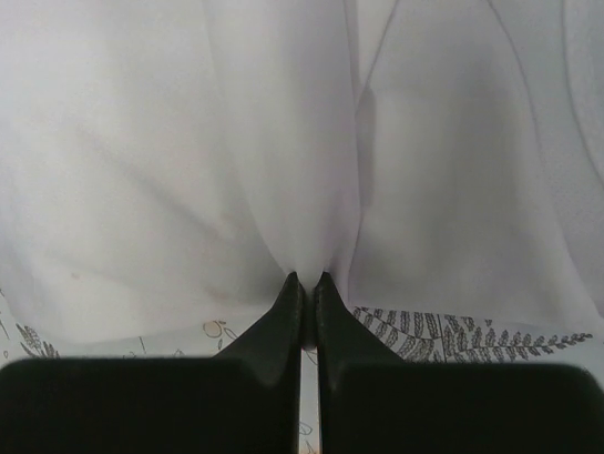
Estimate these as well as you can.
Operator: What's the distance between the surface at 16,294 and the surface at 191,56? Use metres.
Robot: 0.144
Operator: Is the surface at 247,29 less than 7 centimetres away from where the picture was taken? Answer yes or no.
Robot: no
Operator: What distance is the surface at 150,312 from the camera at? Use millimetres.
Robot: 184
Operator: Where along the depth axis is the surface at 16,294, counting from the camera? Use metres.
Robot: 0.204
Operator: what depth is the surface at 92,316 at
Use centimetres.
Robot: 19.2
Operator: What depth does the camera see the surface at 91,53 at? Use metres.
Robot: 0.152
